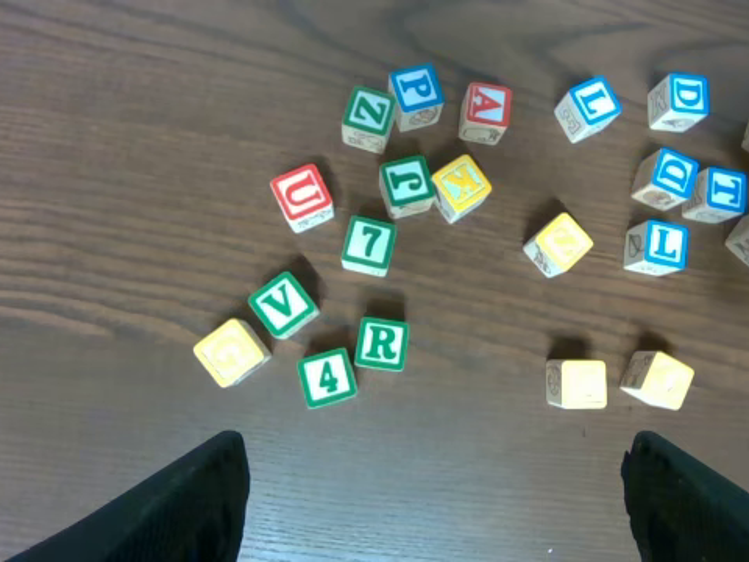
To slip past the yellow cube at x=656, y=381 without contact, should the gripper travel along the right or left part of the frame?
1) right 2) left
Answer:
2)
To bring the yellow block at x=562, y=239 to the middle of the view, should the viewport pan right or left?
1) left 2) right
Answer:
2)
